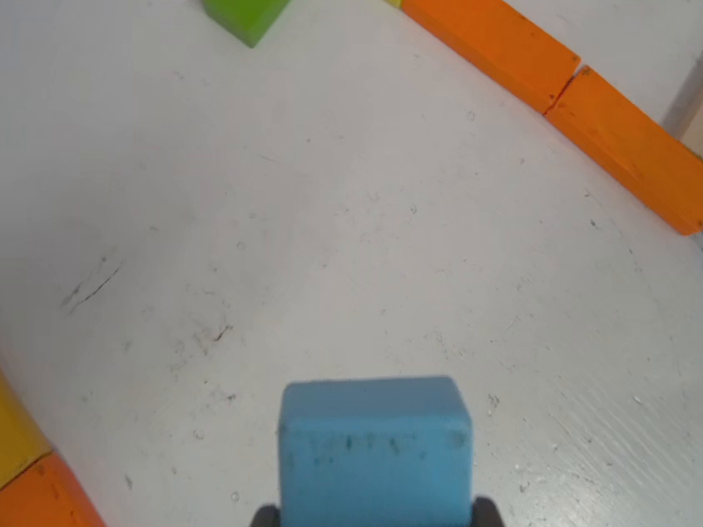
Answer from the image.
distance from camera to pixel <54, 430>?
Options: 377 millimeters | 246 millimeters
246 millimeters
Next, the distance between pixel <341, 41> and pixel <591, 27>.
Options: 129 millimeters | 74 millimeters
129 millimeters
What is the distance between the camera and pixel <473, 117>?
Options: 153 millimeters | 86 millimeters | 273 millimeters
273 millimeters
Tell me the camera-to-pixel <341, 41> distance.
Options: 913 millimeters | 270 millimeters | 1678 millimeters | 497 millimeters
270 millimeters
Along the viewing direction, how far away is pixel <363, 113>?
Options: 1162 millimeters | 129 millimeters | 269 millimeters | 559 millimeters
269 millimeters
